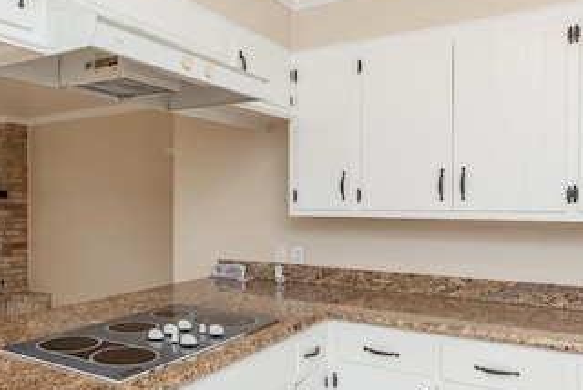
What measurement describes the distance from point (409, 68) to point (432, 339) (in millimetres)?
1288

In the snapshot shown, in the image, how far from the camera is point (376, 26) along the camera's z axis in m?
3.04

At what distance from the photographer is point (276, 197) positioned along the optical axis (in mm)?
3320

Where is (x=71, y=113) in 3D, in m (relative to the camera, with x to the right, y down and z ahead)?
(-2.67, -0.98, 6.24)

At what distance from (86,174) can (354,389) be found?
187 inches

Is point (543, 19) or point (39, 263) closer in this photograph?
point (543, 19)

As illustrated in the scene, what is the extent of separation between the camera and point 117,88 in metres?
2.02

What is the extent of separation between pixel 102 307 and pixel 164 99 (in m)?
0.96

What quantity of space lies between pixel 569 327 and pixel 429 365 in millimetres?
550

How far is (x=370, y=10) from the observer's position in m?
3.06

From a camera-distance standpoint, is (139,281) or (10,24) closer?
(10,24)

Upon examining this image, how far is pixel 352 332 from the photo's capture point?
7.95 feet

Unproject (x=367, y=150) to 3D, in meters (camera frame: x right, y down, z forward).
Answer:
(0.35, -0.22, 2.83)

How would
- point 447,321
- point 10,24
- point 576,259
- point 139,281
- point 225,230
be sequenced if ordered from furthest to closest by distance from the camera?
point 139,281
point 225,230
point 576,259
point 447,321
point 10,24

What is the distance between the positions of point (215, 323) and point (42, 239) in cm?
530

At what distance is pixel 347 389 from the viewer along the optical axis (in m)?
2.42

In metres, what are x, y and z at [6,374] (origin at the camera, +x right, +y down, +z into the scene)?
(-0.78, 0.49, 1.35)

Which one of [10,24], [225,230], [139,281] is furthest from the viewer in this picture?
[139,281]

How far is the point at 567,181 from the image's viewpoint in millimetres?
2499

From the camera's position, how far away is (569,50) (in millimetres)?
2520

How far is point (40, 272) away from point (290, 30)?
5.02 meters

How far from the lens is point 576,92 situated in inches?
98.6

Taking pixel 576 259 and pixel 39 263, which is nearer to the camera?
pixel 576 259
